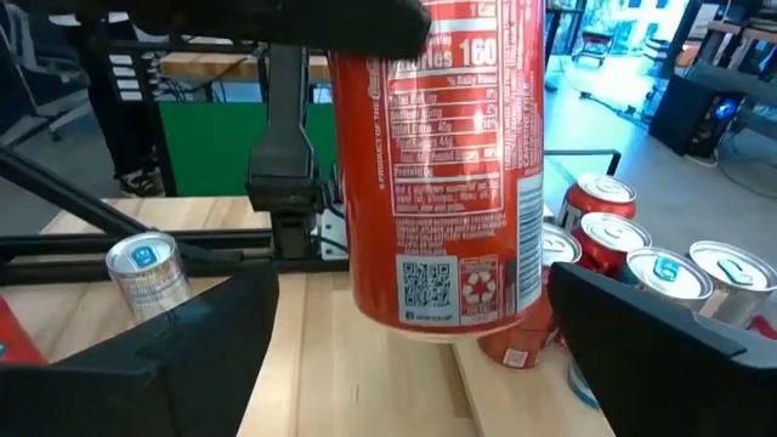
Question: If the white black-rimmed can located at 143,265 tows the Coca-Cola can located at 597,194 behind it, which way is the pair heading in the image, right or left?
Answer: Left

Question: Which one, the tall silver can located at 741,272 or the Coca-Cola can located at 597,194, is not the rightmost of the two?
Answer: The Coca-Cola can

Question: Which side of the white black-rimmed can located at 143,265, left or right from the camera's view, is nearer to the tall silver can located at 741,272 for a hand to reach in?
Answer: Right

